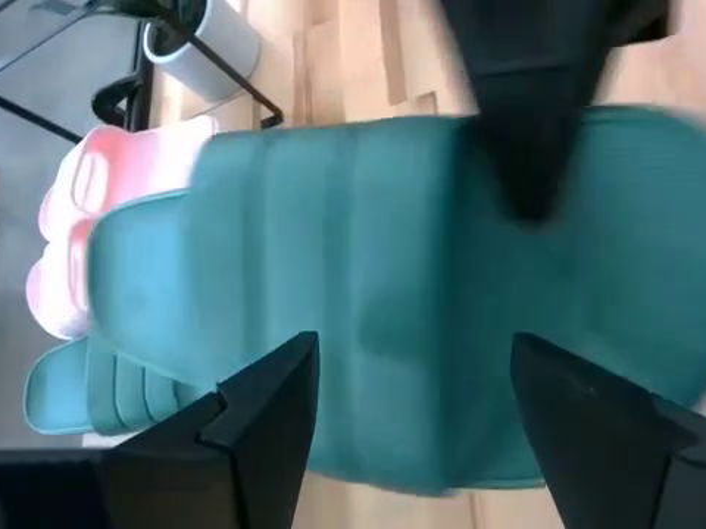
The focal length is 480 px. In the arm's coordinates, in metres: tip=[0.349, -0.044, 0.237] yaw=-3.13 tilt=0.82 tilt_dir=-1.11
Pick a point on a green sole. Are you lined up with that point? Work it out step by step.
Green sole: at (412, 279)
Where the gripper would land if it went straight down: (422, 355)
Error right in the picture: about 0.000 m
Error up in the picture: about 0.017 m
Picture right, in the arm's axes = (cos(yaw), sin(yaw)) = (cos(-3.13), sin(-3.13)) = (-1.000, -0.012)
Picture up, in the arm's axes = (-sin(yaw), cos(yaw)) = (0.012, -1.000)
Move = error right * picture right + error up * picture up = 0.000 * (-1.000, -0.012) + 0.017 * (0.012, -1.000) = (0.000, -0.017) m
Goal = tip + move = (0.349, -0.044) + (0.000, -0.017) = (0.349, -0.061) m
Length of the move = sqrt(0.000^2 + (-0.017)^2) = 0.017 m
Lined up (within 0.02 m)? 0.017 < 0.02, so yes
